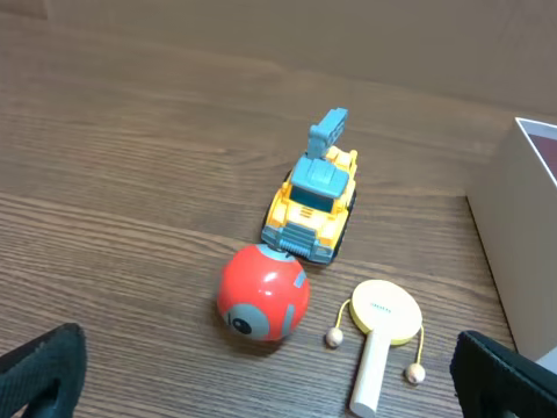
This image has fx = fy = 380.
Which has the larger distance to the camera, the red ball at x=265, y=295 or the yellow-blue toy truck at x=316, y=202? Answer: The yellow-blue toy truck.
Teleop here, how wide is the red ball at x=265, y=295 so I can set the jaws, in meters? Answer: 0.05 meters.
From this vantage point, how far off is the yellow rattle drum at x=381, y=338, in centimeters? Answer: 25 centimeters.
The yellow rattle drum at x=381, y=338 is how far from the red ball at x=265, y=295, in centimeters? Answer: 9 centimeters.
